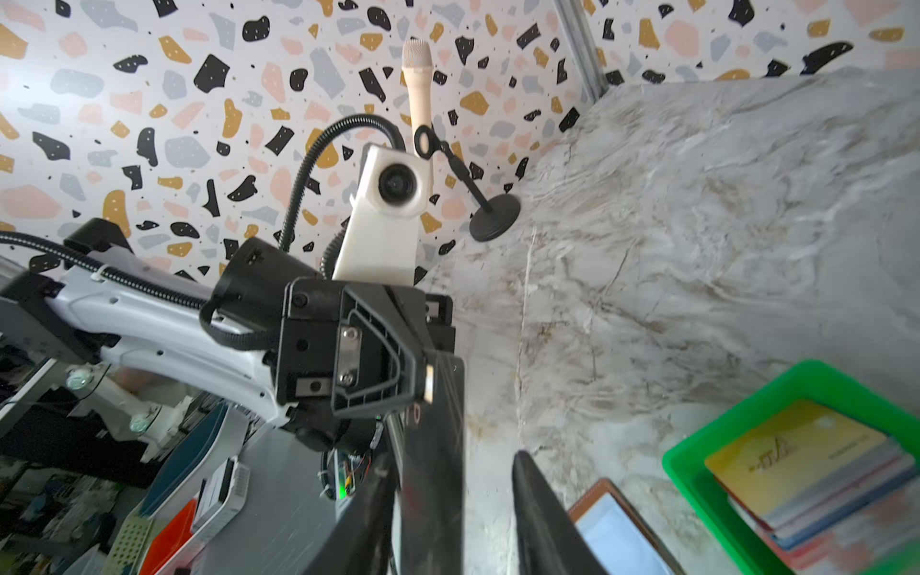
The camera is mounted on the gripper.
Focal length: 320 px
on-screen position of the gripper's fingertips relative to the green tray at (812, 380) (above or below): Below
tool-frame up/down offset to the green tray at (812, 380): Down: 7.2 centimetres
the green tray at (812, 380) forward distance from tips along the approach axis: 11.8 centimetres
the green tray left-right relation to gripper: Right
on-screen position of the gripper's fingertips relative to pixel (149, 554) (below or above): Above
